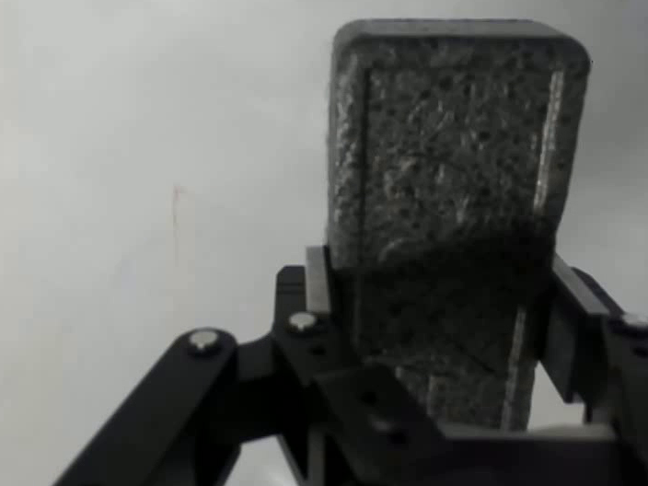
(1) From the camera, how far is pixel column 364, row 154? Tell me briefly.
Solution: The z-distance from the camera to pixel column 364, row 154 is 13.4cm.
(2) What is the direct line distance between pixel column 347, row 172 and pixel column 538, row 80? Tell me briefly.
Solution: The actual distance between pixel column 347, row 172 and pixel column 538, row 80 is close to 4.4cm.
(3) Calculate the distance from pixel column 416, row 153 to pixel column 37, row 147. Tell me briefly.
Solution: The straight-line distance between pixel column 416, row 153 and pixel column 37, row 147 is 23.8cm.
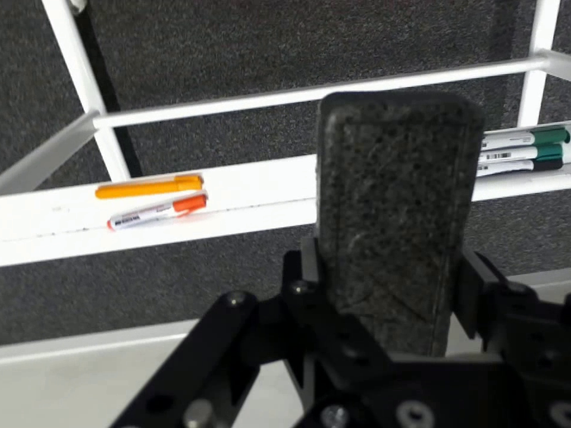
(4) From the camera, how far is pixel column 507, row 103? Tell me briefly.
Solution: The z-distance from the camera to pixel column 507, row 103 is 130.1cm.
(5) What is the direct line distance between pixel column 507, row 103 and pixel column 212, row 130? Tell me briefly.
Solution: The actual distance between pixel column 507, row 103 and pixel column 212, row 130 is close to 96.4cm.
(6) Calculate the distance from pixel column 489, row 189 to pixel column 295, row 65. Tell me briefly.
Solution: The straight-line distance between pixel column 489, row 189 and pixel column 295, row 65 is 83.3cm.
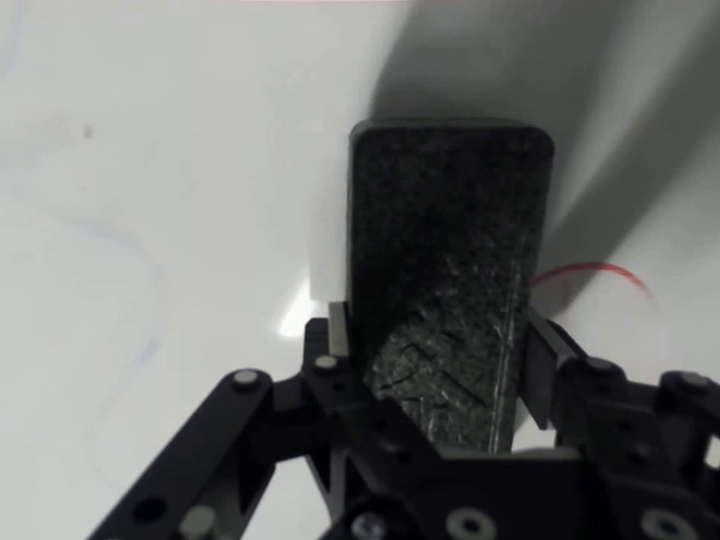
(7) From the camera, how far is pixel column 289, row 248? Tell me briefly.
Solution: The z-distance from the camera to pixel column 289, row 248 is 17.9cm.
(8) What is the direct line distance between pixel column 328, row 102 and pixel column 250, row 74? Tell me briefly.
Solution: The actual distance between pixel column 328, row 102 and pixel column 250, row 74 is close to 2.6cm.
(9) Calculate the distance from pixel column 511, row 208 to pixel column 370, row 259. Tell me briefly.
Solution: The straight-line distance between pixel column 511, row 208 and pixel column 370, row 259 is 3.9cm.
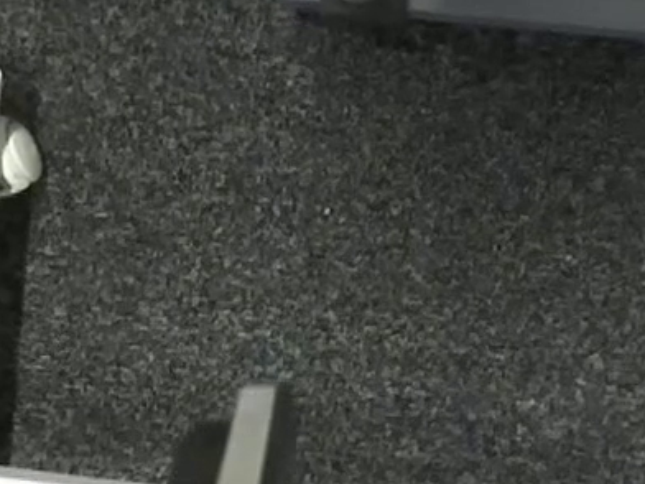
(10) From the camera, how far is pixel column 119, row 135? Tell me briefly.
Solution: The z-distance from the camera to pixel column 119, row 135 is 114.8cm.
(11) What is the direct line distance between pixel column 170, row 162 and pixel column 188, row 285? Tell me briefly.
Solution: The actual distance between pixel column 170, row 162 and pixel column 188, row 285 is close to 12.5cm.
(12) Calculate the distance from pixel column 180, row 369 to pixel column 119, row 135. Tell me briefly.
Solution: The straight-line distance between pixel column 180, row 369 and pixel column 119, row 135 is 24.3cm.
